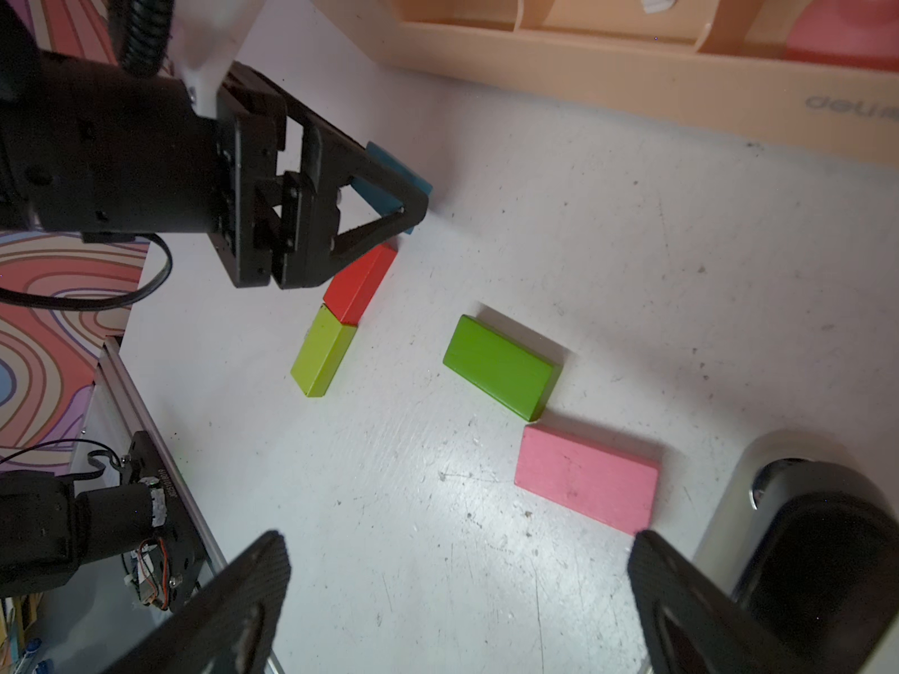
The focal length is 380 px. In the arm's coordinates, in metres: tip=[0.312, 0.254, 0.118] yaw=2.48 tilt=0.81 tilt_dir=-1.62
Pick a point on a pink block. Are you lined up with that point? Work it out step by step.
Pink block: at (599, 481)
Going straight down, the gripper lands at: (571, 488)
Gap right in the image: about 0.013 m
Gap up in the image: about 0.003 m
Image right, in the arm's axes = (cos(yaw), sin(yaw)) = (cos(2.48), sin(2.48)) = (-0.789, 0.614)
Image up, in the arm's axes = (-sin(yaw), cos(yaw)) = (-0.614, -0.789)
Move = gap right * image right + gap up * image up = 0.013 * (-0.789, 0.614) + 0.003 * (-0.614, -0.789) = (-0.012, 0.006) m
Goal = tip + move = (0.312, 0.254) + (-0.012, 0.006) = (0.300, 0.260) m
Length of the move = sqrt((-0.012)^2 + 0.006^2) = 0.013 m
Lined up (within 0.02 m)? 0.013 < 0.02, so yes
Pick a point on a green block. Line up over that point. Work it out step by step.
Green block: at (494, 363)
Going straight down, the gripper lands at: (571, 488)
Gap right in the image: about -0.038 m
Gap up in the image: about 0.055 m
Image right, in the arm's axes = (cos(yaw), sin(yaw)) = (cos(2.48), sin(2.48)) = (-0.789, 0.614)
Image up, in the arm's axes = (-sin(yaw), cos(yaw)) = (-0.614, -0.789)
Move = gap right * image right + gap up * image up = -0.038 * (-0.789, 0.614) + 0.055 * (-0.614, -0.789) = (-0.004, -0.067) m
Goal = tip + move = (0.312, 0.254) + (-0.004, -0.067) = (0.308, 0.187) m
Length of the move = sqrt((-0.004)^2 + (-0.067)^2) = 0.067 m
Lined up already (within 0.02 m)? 0.067 >= 0.02, so no
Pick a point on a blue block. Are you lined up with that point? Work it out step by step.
Blue block: at (385, 204)
Going straight down, the gripper lands at: (571, 488)
Gap right in the image: about -0.090 m
Gap up in the image: about 0.139 m
Image right, in the arm's axes = (cos(yaw), sin(yaw)) = (cos(2.48), sin(2.48)) = (-0.789, 0.614)
Image up, in the arm's axes = (-sin(yaw), cos(yaw)) = (-0.614, -0.789)
Move = gap right * image right + gap up * image up = -0.090 * (-0.789, 0.614) + 0.139 * (-0.614, -0.789) = (-0.014, -0.165) m
Goal = tip + move = (0.312, 0.254) + (-0.014, -0.165) = (0.298, 0.089) m
Length of the move = sqrt((-0.014)^2 + (-0.165)^2) = 0.166 m
Lined up (within 0.02 m)? 0.166 >= 0.02, so no
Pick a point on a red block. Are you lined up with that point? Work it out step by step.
Red block: at (355, 284)
Going straight down, the gripper lands at: (571, 488)
Gap right in the image: about -0.145 m
Gap up in the image: about 0.111 m
Image right, in the arm's axes = (cos(yaw), sin(yaw)) = (cos(2.48), sin(2.48)) = (-0.789, 0.614)
Image up, in the arm's axes = (-sin(yaw), cos(yaw)) = (-0.614, -0.789)
Move = gap right * image right + gap up * image up = -0.145 * (-0.789, 0.614) + 0.111 * (-0.614, -0.789) = (0.046, -0.177) m
Goal = tip + move = (0.312, 0.254) + (0.046, -0.177) = (0.358, 0.077) m
Length of the move = sqrt(0.046^2 + (-0.177)^2) = 0.183 m
Lined up (within 0.02 m)? 0.183 >= 0.02, so no
